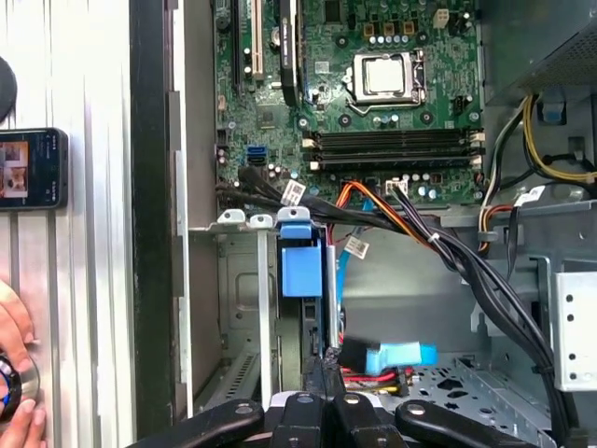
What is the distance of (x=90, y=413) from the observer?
361 millimetres

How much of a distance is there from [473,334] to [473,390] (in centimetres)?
7.3

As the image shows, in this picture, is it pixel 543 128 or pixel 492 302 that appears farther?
pixel 543 128

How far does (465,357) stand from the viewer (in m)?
0.345

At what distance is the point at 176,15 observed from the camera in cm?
19.4

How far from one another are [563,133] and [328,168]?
22.6 cm

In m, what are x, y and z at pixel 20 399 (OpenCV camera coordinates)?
(-0.262, 0.161, 0.343)

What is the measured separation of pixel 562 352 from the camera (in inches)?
7.37

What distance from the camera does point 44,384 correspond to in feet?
1.193

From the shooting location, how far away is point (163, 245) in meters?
0.184

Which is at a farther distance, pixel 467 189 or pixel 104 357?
pixel 104 357

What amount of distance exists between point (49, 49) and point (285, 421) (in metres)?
0.435

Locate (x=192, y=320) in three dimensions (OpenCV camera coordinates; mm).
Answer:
(-76, 66, 263)

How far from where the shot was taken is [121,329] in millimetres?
362

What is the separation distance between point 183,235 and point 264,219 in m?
0.043

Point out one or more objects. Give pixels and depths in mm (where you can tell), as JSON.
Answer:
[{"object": "phone", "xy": [33, 168], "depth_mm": 355}, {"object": "blue cable plug", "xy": [397, 355]}, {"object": "disk", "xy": [300, 261], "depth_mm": 198}]

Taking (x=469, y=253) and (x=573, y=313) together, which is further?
(x=469, y=253)

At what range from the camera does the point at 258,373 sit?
0.284m
